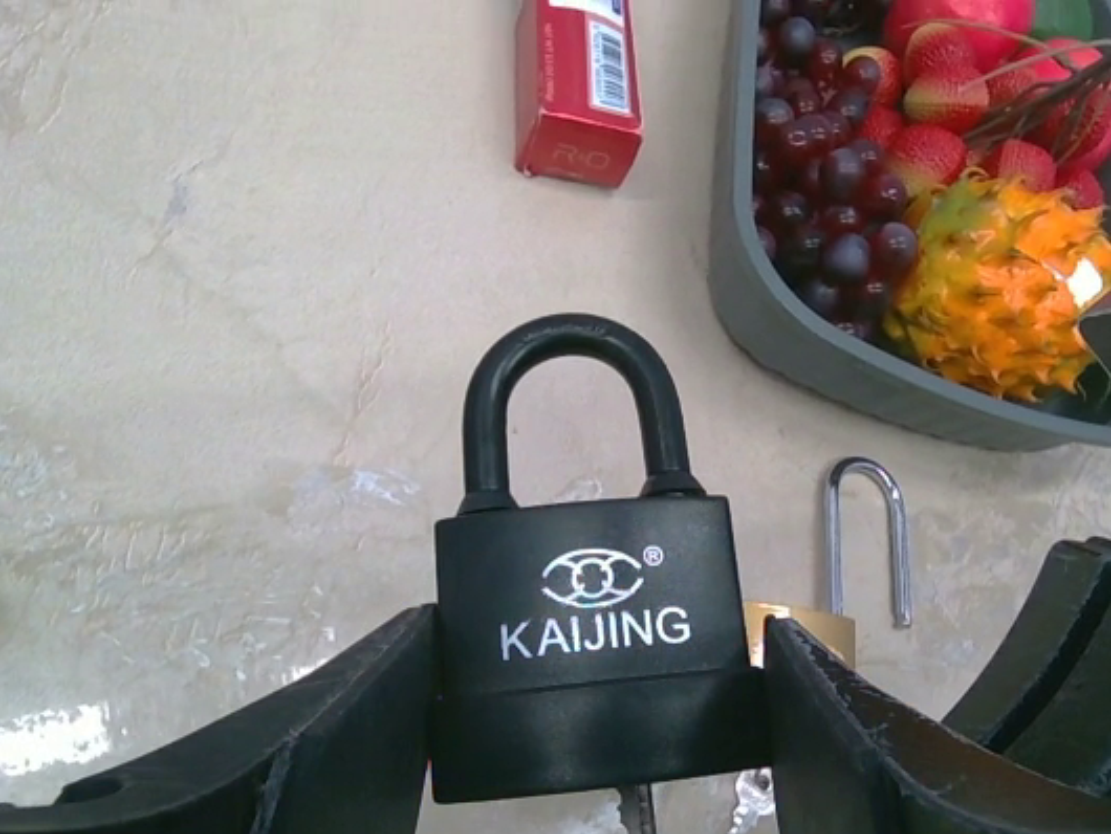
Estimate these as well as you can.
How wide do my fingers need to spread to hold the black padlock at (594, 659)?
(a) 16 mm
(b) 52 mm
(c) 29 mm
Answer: b
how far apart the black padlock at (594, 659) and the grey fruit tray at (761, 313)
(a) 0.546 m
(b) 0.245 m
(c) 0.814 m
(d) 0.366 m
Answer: b
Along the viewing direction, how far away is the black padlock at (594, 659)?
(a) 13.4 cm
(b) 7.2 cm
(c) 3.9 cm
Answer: a
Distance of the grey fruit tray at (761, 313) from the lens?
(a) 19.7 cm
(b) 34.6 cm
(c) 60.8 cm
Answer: b
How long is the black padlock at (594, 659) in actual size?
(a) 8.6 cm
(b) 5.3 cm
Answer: a
